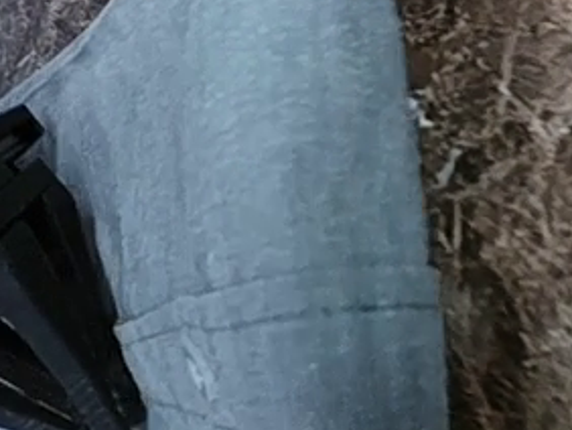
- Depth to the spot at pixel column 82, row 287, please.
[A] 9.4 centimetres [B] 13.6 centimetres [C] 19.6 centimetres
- C
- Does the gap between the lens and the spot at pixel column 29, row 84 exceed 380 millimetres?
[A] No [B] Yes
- A
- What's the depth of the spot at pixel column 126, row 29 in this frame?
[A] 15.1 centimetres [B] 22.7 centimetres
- B
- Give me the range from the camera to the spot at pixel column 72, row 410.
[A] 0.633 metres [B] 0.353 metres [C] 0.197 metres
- C
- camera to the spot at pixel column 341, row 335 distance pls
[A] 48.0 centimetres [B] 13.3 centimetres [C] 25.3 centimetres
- B
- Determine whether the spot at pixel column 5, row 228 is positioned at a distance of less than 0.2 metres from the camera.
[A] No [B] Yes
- B
